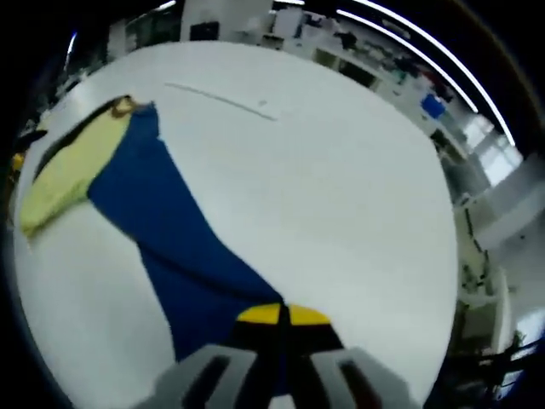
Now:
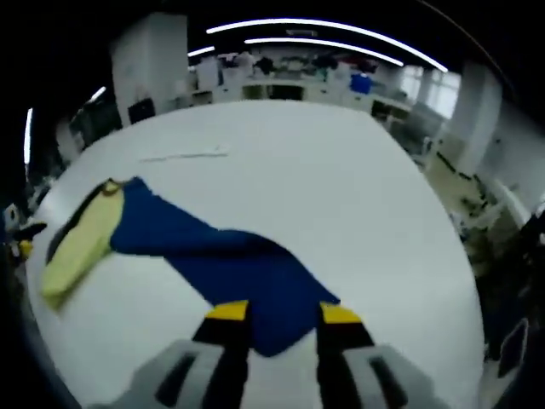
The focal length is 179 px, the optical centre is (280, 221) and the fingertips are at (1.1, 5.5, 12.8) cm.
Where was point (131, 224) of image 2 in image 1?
[119, 171]
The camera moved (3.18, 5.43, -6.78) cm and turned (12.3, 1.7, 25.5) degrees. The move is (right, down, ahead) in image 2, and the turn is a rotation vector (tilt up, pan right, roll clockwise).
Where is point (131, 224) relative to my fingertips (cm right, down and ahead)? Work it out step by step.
In image 1: (119, 171)
Lens distortion: too large to triangulate
Estimated depth ≈ 20.9 cm
Right of the camera ≈ -23.3 cm
Down from the camera ≈ 0.5 cm
Offset = (right, down, depth) - fingertips = (-23.3, 0.5, 20.9) - (1.1, 5.5, 12.8) = (-24.4, -5.0, 8.1) cm
Would closing now pinch that exact spot? no
